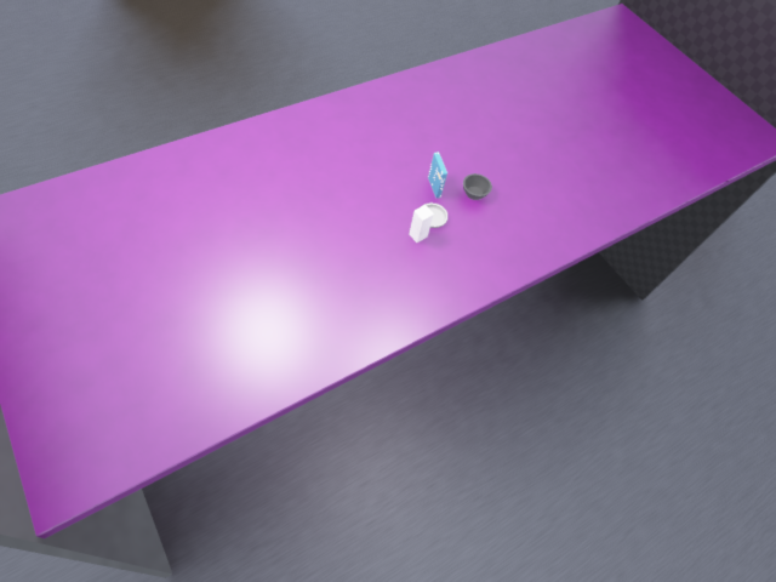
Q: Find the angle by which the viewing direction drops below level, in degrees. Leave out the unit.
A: 59
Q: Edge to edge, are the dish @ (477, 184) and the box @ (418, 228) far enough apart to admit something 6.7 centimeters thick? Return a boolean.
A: true
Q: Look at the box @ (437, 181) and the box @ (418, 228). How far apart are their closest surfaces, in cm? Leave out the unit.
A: 9.9
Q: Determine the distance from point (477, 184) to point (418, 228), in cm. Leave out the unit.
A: 23.0
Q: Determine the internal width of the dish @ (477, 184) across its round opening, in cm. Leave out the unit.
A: 5.9
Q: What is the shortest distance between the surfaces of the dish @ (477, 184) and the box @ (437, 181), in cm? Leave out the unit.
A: 5.1
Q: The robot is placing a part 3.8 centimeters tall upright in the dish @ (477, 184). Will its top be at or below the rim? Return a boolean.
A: false
